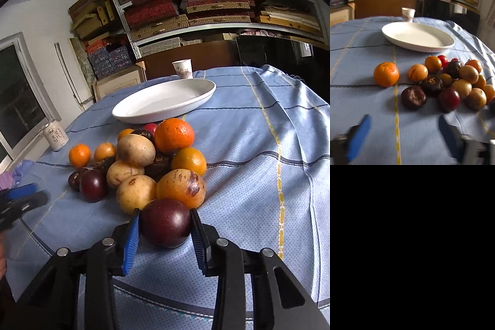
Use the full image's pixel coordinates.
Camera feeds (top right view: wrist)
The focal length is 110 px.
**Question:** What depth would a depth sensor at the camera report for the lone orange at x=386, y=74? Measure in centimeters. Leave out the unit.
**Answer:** 17.9

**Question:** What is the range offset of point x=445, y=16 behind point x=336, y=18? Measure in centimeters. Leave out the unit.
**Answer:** 30.6

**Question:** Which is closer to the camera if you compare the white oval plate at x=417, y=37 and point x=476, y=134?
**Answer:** point x=476, y=134

